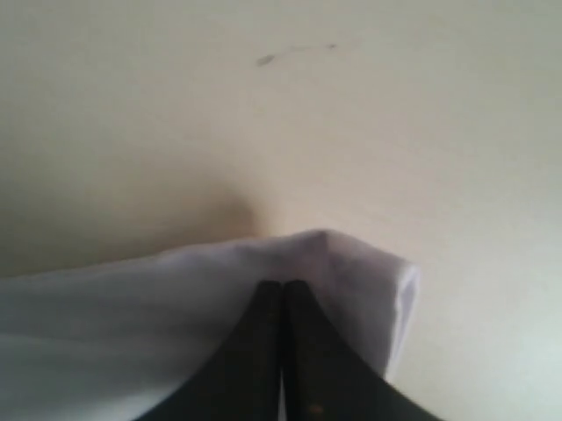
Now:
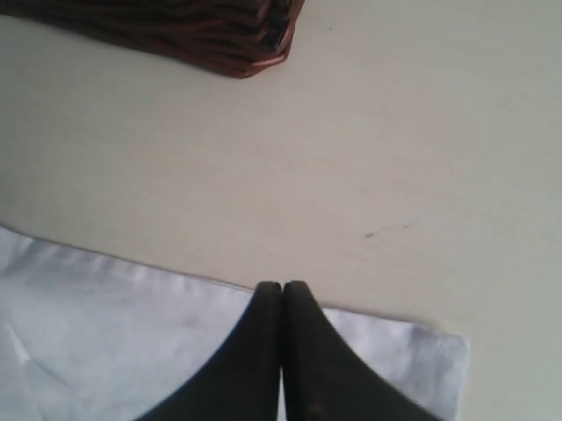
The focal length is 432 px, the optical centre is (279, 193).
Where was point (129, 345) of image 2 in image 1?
out of view
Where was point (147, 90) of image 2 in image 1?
out of view
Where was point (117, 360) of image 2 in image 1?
out of view
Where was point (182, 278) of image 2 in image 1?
out of view
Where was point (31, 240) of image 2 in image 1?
out of view
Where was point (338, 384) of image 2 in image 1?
on the gripper
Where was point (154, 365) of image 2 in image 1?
out of view
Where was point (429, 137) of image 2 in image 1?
out of view
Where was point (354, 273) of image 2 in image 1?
[215, 110]
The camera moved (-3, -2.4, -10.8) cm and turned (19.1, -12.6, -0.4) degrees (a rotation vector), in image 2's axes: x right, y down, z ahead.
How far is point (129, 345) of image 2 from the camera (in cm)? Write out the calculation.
Same point in image 1: out of view, so can't triangulate
Depth by eye ≈ 21.9 cm
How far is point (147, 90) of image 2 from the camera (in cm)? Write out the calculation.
Same point in image 1: out of view, so can't triangulate
Depth by eye ≈ 24.7 cm
